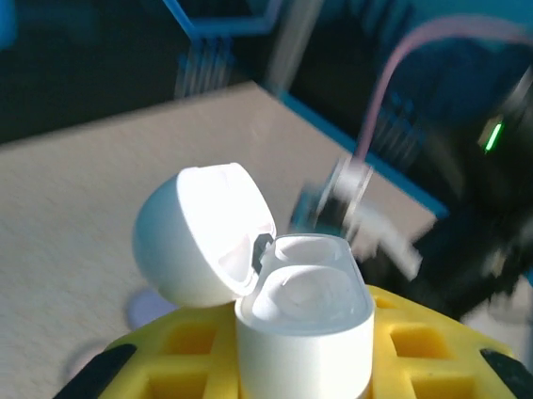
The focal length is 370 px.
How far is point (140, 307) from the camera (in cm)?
37.1
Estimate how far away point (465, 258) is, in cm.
20.8
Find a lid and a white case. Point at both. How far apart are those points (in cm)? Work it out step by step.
Lid: pixel (202, 234), depth: about 6.0 cm
White case: pixel (301, 324), depth: about 5.4 cm
Gap in the image plane: about 2.0 cm
Depth gap = 6.0 - 5.4 = 0.6 cm
Straight-line distance = sqrt(gap in the image plane^2 + depth gap^2) = sqrt(2.0^2 + 0.6^2) = 2.1 cm
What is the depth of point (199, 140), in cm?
63.9
